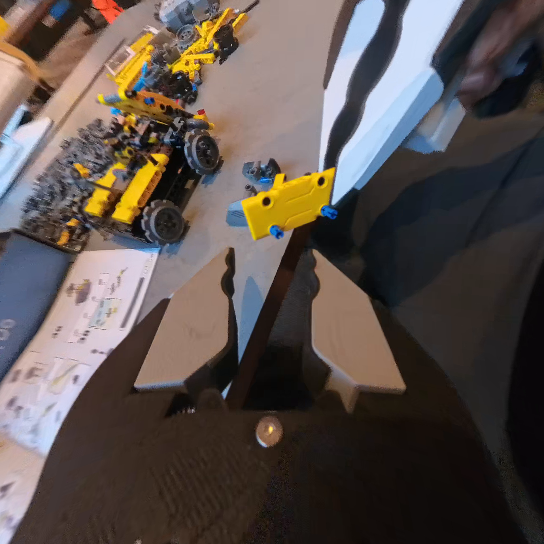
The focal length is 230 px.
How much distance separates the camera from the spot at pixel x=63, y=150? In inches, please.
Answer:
16.2 in
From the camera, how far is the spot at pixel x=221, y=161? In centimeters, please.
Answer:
24.2 cm
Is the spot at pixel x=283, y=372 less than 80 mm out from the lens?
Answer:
no
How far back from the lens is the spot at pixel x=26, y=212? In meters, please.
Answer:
0.359 m
